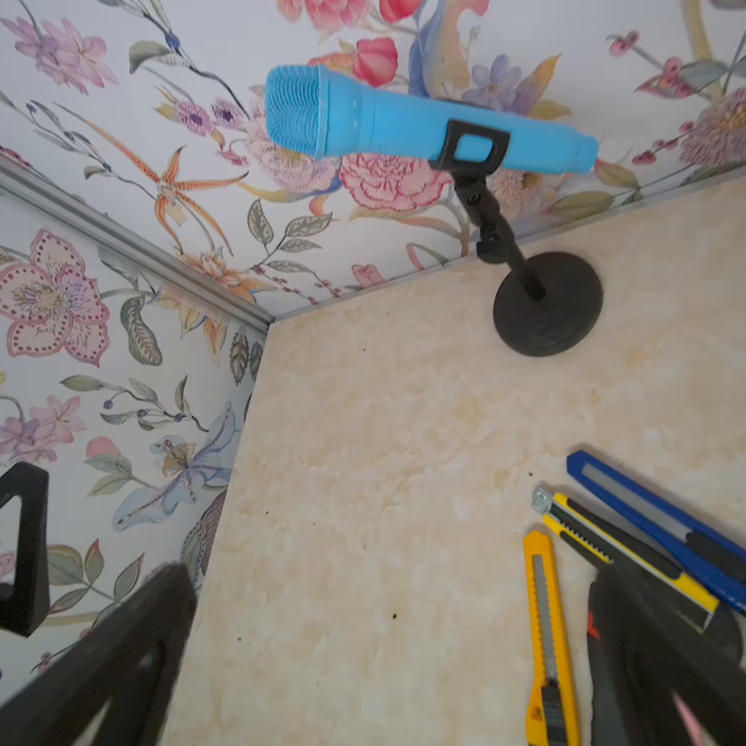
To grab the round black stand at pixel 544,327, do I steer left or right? right
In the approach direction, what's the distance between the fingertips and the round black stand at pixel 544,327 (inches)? 13
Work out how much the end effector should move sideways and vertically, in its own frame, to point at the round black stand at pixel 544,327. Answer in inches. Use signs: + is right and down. [6, 3]
